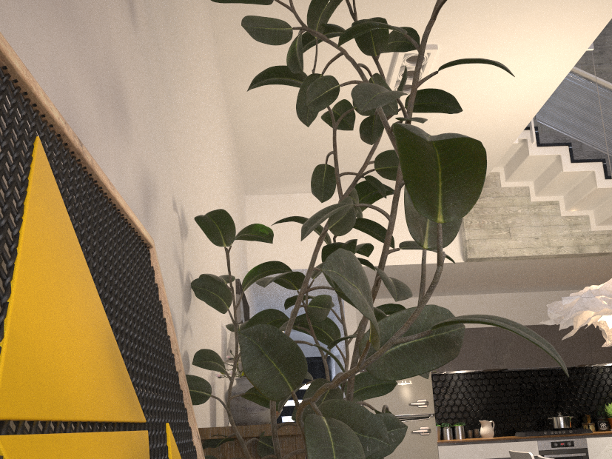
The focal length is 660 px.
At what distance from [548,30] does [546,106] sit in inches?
77.4

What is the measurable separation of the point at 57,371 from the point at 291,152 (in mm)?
5377

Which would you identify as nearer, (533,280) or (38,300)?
(38,300)

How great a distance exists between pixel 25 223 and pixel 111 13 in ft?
3.38

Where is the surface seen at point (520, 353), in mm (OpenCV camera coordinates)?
(2678, 1545, 8060)

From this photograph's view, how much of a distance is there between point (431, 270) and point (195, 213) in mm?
4661

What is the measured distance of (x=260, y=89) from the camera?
484cm

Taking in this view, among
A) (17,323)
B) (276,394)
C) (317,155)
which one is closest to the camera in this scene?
(17,323)

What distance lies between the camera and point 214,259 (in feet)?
11.5

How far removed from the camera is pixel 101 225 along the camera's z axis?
3.44 feet

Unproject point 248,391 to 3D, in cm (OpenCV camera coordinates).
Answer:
(-21, 58, 234)

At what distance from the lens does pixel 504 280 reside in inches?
307

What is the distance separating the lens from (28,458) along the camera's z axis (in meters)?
0.50

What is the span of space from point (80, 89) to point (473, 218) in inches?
232

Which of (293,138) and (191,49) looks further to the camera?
(293,138)

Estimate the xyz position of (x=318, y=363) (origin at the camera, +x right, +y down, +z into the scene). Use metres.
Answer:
(0.22, 2.31, 11.14)

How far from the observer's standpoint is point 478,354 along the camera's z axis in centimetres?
804

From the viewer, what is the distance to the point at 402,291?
1334 mm

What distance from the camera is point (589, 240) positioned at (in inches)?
264

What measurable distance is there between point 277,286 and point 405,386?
190 centimetres

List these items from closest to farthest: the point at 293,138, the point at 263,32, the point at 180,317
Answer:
the point at 263,32, the point at 180,317, the point at 293,138

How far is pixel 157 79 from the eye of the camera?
6.93 feet
